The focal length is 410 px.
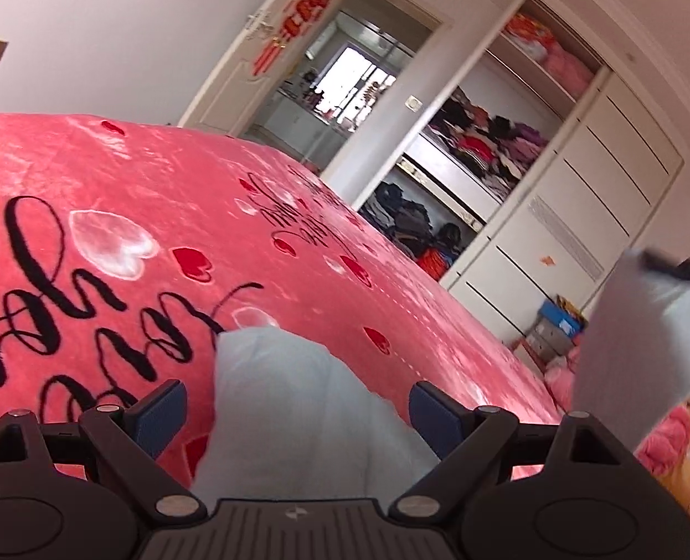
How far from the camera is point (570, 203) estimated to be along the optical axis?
2421mm

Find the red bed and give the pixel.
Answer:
(113, 225)

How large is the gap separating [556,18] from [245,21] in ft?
6.509

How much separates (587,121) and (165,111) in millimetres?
2605

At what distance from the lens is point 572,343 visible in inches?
87.74

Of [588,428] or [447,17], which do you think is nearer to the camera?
[588,428]

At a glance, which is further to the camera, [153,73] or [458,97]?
[458,97]

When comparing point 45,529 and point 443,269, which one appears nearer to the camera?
point 45,529

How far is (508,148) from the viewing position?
8.377 ft

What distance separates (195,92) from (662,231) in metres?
3.101

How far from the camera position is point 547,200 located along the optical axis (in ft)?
7.970

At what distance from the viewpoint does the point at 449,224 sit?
271.6 centimetres

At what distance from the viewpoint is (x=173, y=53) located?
1755 millimetres

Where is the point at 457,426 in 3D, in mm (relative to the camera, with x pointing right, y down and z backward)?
(32, 41, -110)

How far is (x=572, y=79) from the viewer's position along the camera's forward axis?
7.470ft

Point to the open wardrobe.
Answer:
[478, 170]

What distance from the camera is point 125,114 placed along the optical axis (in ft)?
5.854

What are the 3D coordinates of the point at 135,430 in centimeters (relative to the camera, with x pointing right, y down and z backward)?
(-5.4, 3.9, -9.6)

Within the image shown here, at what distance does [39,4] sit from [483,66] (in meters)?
2.616
